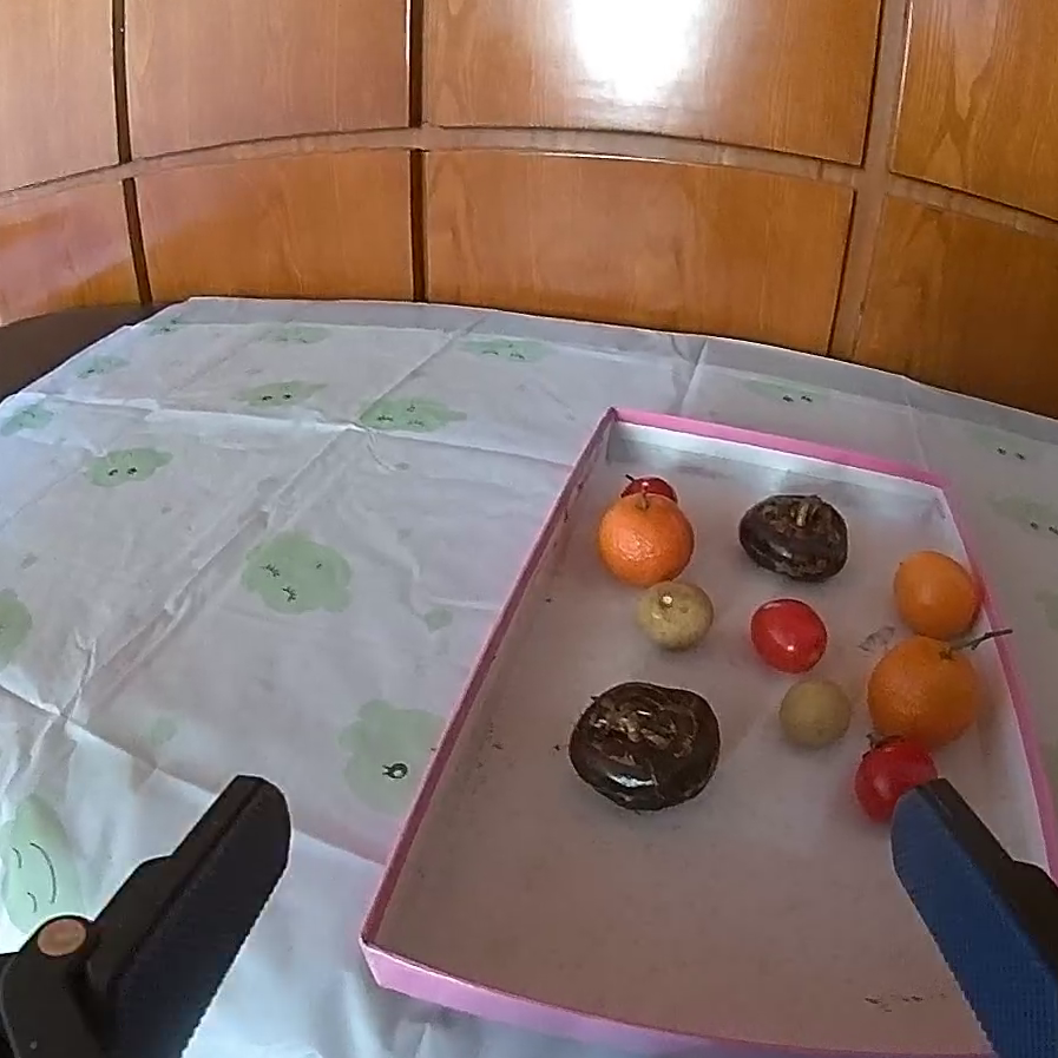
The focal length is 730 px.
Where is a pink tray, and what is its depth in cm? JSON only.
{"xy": [742, 919], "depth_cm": 18.8}
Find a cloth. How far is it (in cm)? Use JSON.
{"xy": [243, 540], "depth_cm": 32.4}
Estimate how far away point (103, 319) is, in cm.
63.8
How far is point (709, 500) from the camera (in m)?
0.36
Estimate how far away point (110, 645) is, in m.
0.26
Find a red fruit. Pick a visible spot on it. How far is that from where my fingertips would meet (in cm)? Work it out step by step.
Where the fingertips would meet: at (585, 755), depth ≈ 13.1 cm
Red fruit: at (787, 631), depth ≈ 25.8 cm
Ahead = object depth - fingertip depth = 25.8 - 13.1 = 12.7 cm
Right of the fingertips ≈ 7.4 cm
Down from the fingertips ≈ -1.1 cm
Straight-line distance = sqrt(ahead^2 + right^2 + down^2) = sqrt(12.7^2 + 7.4^2 + (-1.1)^2) = 14.7 cm
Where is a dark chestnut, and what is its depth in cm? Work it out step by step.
Location: (643, 743)
Edge pixels: (572, 732), (718, 762)
Apparent size = sqrt((718 - 572)^2 + (762 - 732)^2) = 149 px
Physical size ≈ 4.5 cm
Depth = focal length * physical size / apparent size = 730 * 4.5 / 149 = 22.0 cm
